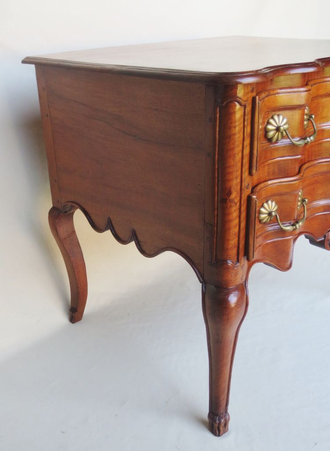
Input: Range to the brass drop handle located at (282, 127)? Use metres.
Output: 1.68 m
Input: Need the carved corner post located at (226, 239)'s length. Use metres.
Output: 0.75 m
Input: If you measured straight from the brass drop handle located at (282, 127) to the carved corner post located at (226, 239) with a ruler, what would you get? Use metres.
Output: 0.27 m
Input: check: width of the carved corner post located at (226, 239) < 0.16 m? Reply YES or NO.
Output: YES
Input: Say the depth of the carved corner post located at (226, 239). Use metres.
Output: 1.68 m
